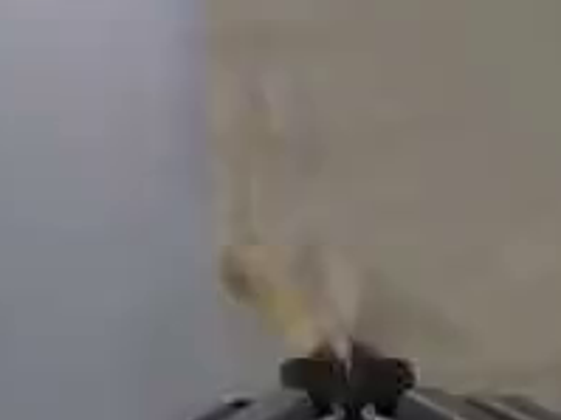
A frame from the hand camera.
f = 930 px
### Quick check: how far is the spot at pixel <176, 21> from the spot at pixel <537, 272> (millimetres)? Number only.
251

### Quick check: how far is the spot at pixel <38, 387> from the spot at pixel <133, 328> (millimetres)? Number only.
33

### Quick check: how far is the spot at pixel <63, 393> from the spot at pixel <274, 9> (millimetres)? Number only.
281

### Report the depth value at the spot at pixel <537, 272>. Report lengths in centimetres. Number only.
29.4

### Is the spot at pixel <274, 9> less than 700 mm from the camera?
yes

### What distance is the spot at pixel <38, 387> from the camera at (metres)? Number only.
0.256

